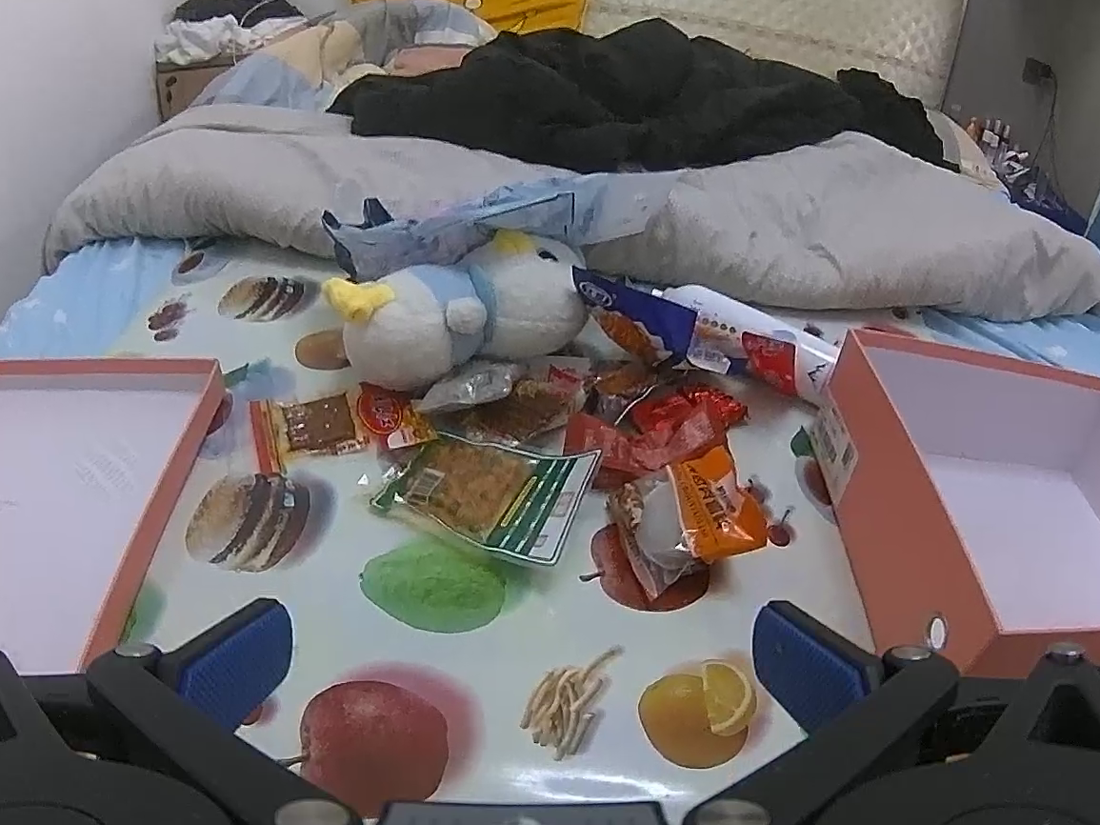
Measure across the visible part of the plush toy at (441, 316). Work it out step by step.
Real size ≈ 19.9 cm
Opposite edges: (344, 344), (572, 279)
Size in pixels = √((572 − 344)² + (344 − 279)²) = 237 px
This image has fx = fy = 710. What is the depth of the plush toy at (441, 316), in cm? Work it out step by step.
Depth = focal length × real size ÷ size in pixels = 710 × 19.9 ÷ 237 = 59.6 cm
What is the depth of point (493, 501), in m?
0.496
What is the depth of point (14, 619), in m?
0.379
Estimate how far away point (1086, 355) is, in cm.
78.6
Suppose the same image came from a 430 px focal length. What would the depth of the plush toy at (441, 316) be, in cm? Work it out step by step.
Depth = focal length × real size ÷ size in pixels = 430 × 19.9 ÷ 237 = 36.1 cm
